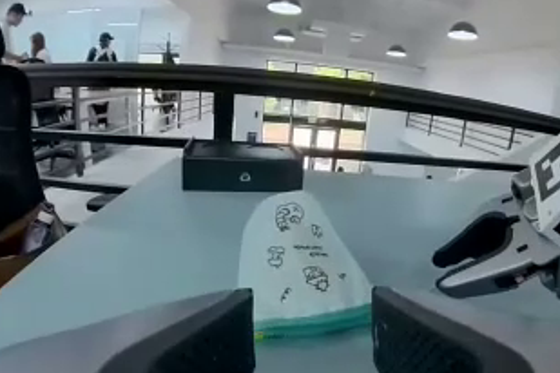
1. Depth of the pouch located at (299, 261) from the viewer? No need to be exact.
~28 centimeters
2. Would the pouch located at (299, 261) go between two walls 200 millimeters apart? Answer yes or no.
yes
